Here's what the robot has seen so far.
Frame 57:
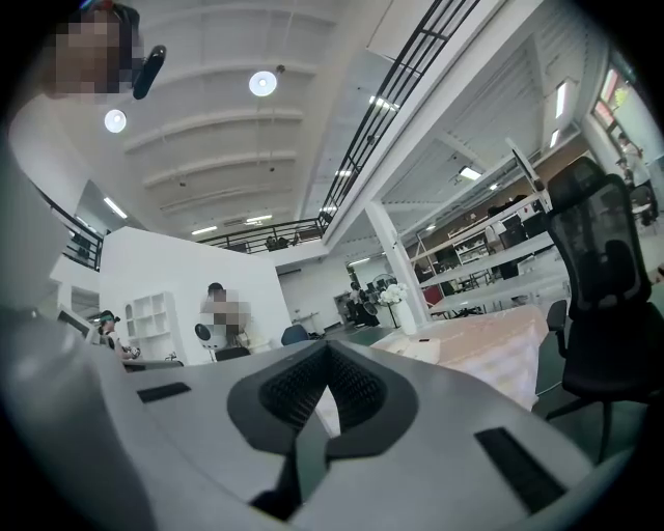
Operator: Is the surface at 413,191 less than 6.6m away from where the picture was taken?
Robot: Yes.
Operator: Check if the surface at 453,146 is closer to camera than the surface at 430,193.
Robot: Yes.
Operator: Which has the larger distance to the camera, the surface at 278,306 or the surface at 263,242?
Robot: The surface at 263,242.
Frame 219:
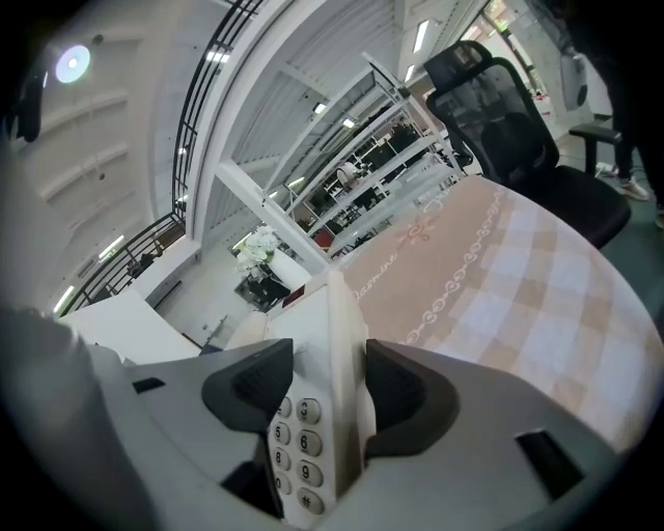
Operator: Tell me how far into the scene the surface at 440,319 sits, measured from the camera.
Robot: 0.16m.
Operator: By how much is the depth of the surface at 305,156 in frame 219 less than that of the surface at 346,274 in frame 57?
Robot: 4.09m.
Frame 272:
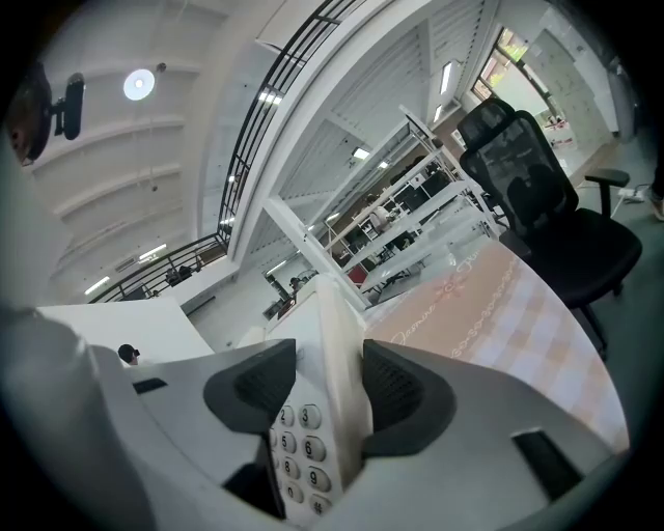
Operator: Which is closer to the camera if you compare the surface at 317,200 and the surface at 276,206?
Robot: The surface at 276,206.
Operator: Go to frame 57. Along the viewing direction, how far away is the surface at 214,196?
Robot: 5.10m.
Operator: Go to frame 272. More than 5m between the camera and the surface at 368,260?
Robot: No.
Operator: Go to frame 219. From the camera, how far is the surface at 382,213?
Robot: 1.79m.
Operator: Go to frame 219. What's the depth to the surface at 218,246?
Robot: 4.59m.
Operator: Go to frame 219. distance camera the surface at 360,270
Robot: 0.39m.
